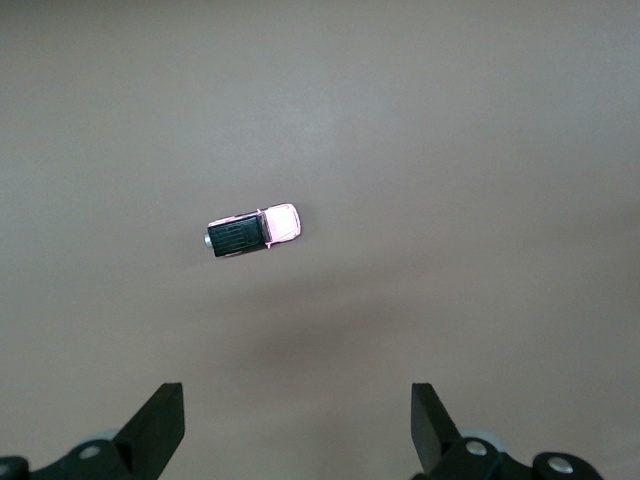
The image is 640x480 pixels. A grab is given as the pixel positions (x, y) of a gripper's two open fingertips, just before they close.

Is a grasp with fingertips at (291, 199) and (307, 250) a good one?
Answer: No

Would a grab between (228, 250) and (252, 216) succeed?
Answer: No

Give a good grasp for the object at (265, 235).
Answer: [[247, 207], [261, 254]]

